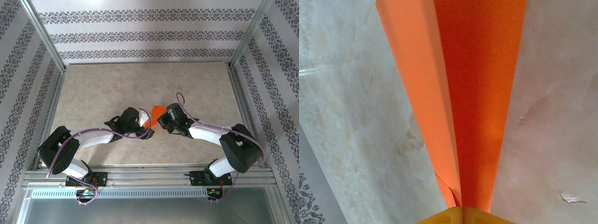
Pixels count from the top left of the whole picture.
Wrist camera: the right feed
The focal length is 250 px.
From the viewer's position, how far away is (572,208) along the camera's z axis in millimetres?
117

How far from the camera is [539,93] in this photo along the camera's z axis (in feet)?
0.376

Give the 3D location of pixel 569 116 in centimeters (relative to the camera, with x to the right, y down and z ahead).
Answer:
(5.3, 0.2, 10.6)

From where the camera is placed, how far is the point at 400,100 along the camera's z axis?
0.711 feet

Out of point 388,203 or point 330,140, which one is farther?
point 330,140

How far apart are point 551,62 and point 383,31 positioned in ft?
0.467

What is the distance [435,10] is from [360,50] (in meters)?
0.156

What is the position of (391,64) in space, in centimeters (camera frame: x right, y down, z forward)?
(-4.7, -3.9, 20.9)

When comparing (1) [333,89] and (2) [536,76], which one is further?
(1) [333,89]

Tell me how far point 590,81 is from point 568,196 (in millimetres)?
58

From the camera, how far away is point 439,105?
0.131 m

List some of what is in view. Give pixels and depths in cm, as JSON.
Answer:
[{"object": "paper", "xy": [476, 80], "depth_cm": 11.9}]

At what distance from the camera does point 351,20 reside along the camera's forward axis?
0.789ft

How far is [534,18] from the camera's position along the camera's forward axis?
10.6cm

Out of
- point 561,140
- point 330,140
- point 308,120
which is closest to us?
point 561,140

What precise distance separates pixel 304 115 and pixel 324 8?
0.359m

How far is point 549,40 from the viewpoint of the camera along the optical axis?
10.4 centimetres

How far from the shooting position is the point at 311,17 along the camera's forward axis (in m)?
0.326
